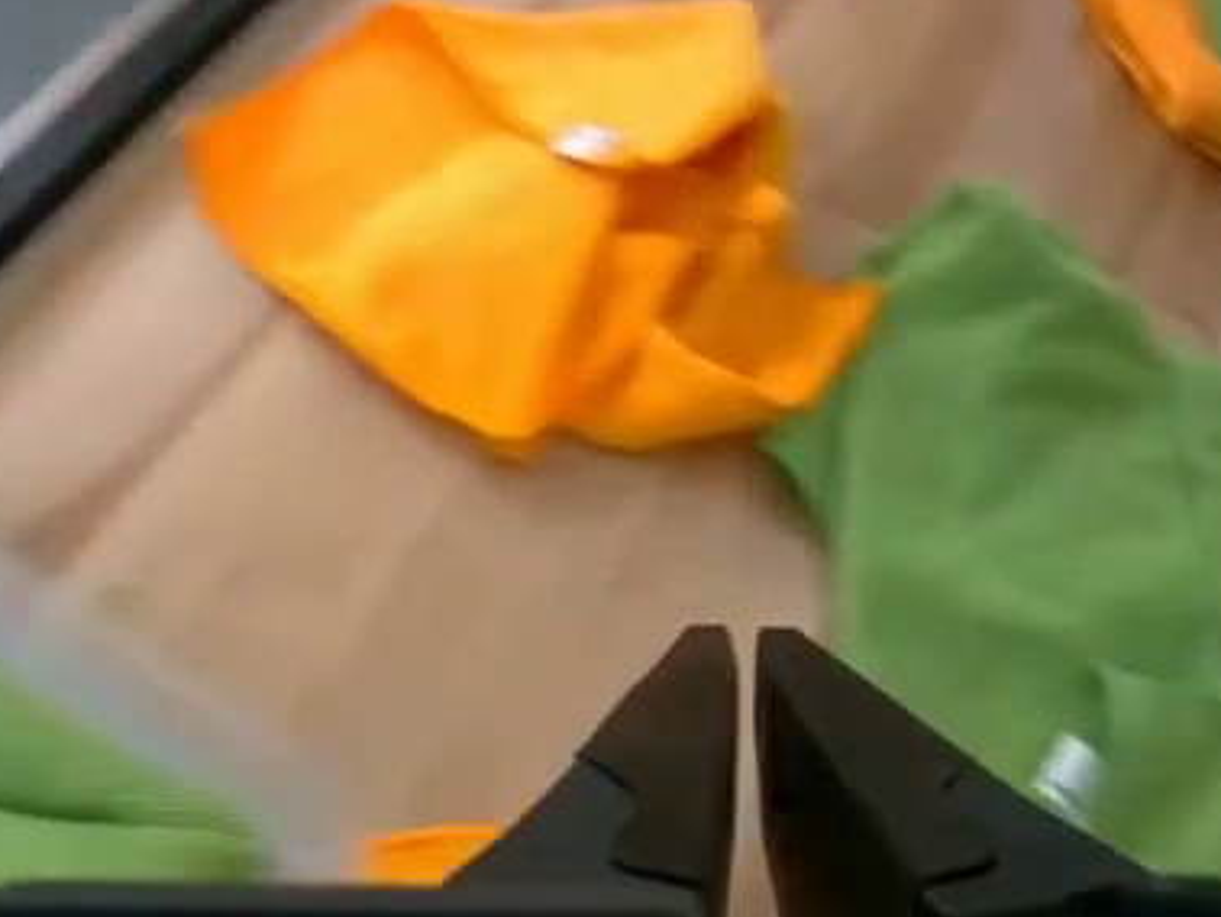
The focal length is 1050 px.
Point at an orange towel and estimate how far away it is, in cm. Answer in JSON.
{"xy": [495, 185], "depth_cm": 38.0}
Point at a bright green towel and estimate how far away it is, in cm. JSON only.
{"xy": [1048, 469], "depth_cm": 36.3}
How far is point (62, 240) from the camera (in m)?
0.383
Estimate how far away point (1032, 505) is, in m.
0.360
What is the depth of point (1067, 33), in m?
0.474
